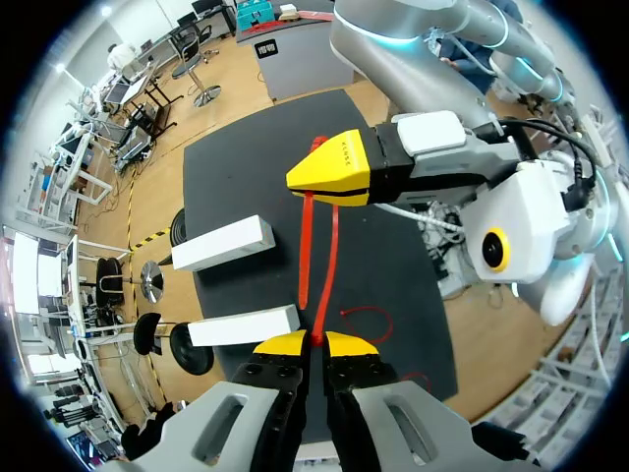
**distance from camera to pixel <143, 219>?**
1517 mm

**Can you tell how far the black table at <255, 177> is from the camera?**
606 mm

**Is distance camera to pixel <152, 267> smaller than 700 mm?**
no

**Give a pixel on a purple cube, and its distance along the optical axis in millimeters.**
I don't see the purple cube anywhere in the frame.

